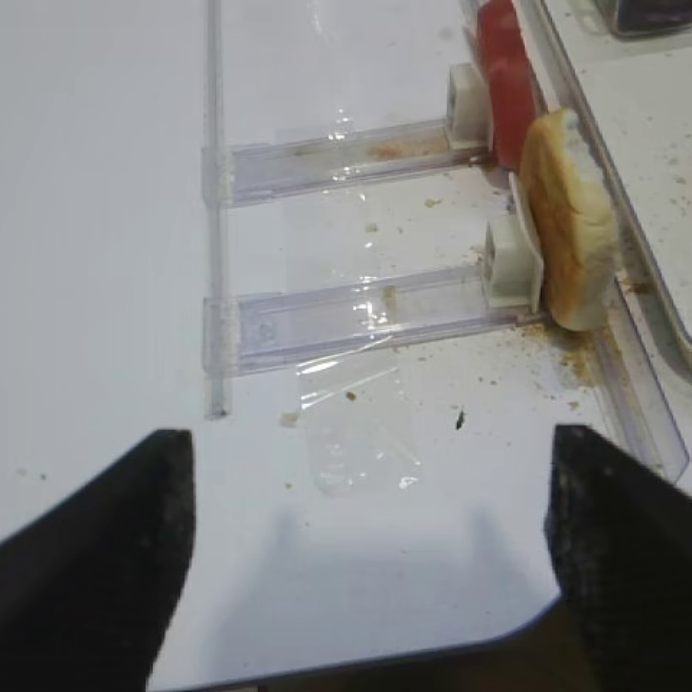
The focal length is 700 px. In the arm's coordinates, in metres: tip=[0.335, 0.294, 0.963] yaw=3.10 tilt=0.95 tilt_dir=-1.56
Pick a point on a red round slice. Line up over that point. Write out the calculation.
Red round slice: at (503, 58)
Spot straight below the gripper: (397, 632)
Gap right in the image ≈ 0.057 m
Gap up in the image ≈ 0.232 m
Image right, in the arm's axes = (cos(yaw), sin(yaw)) = (cos(3.10), sin(3.10)) = (-0.999, 0.042)
Image up, in the arm's axes = (-sin(yaw), cos(yaw)) = (-0.042, -0.999)
Move = gap right * image right + gap up * image up = 0.057 * (-0.999, 0.042) + 0.232 * (-0.042, -0.999) = (-0.067, -0.229) m
Goal = tip + move = (0.335, 0.294) + (-0.067, -0.229) = (0.268, 0.065) m
Distance to move = sqrt((-0.067)^2 + (-0.229)^2) = 0.239 m
Lined up before the move (within 0.02 m)? 0.239 >= 0.02, so no
